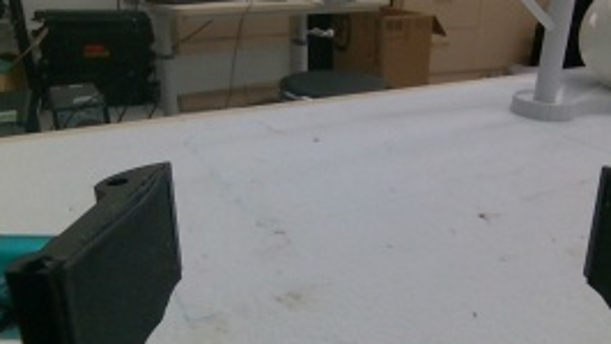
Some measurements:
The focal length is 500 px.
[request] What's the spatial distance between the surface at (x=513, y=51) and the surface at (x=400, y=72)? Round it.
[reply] Looks like 116 centimeters.
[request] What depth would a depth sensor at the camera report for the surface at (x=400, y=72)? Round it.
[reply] It's about 212 centimeters away.
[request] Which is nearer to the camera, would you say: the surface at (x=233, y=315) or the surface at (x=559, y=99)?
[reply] the surface at (x=233, y=315)
